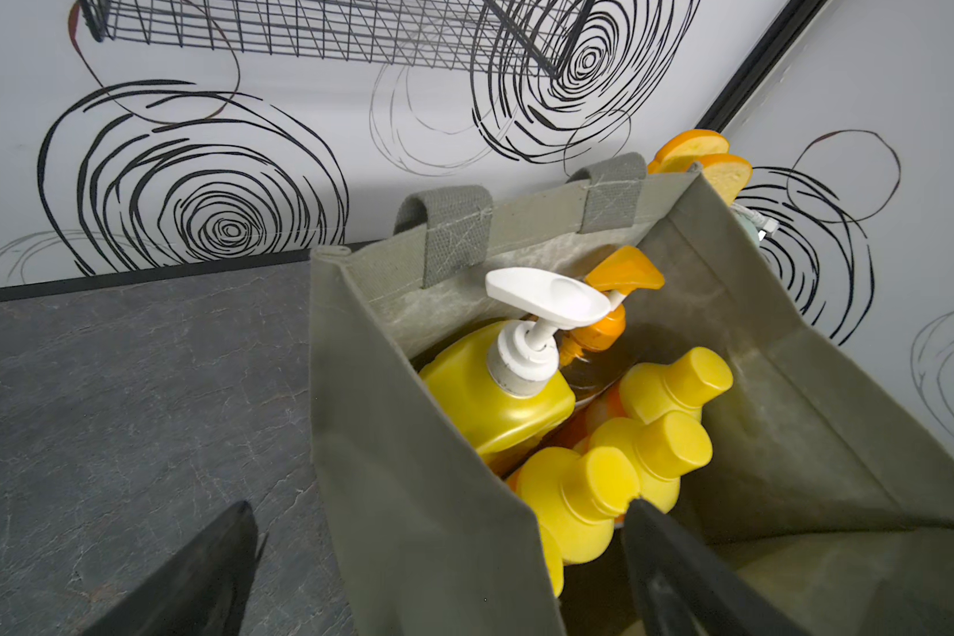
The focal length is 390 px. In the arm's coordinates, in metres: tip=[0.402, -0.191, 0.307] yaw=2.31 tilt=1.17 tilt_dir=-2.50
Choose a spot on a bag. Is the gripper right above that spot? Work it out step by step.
Bag: pixel (831, 500)
Spot straight below the gripper: (359, 595)
Error right in the picture ~ 0.221 m
Error up in the picture ~ 0.027 m
Picture right, in the arm's axes = (cos(yaw), sin(yaw)) = (cos(2.31), sin(2.31)) = (-0.674, 0.739)
Picture up, in the arm's axes = (-sin(yaw), cos(yaw)) = (-0.739, -0.674)
Move = error right * picture right + error up * picture up = 0.221 * (-0.674, 0.739) + 0.027 * (-0.739, -0.674) = (-0.169, 0.145) m
Goal = tip + move = (0.402, -0.191) + (-0.169, 0.145) = (0.233, -0.046) m
Length of the move = sqrt((-0.169)**2 + 0.145**2) = 0.223 m
Lined up (within 0.02 m)? 0.223 >= 0.02, so no
